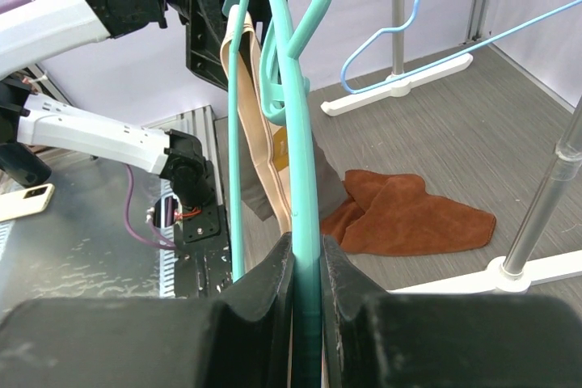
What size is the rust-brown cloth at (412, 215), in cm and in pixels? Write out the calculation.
True span ≈ 25.5 cm
Edges: (336, 210), (494, 222)
Apparent span = √((494 - 336)² + (222 - 210)²) = 158 px
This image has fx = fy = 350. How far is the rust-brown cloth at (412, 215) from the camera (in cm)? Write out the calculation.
Distance = focal length · true span / apparent span = 350 · 25.5 / 158 = 56.5 cm
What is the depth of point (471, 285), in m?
0.492
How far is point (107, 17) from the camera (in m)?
0.395
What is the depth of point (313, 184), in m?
0.120
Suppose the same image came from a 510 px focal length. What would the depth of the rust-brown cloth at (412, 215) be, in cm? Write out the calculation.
Distance = focal length · true span / apparent span = 510 · 25.5 / 158 = 82.3 cm
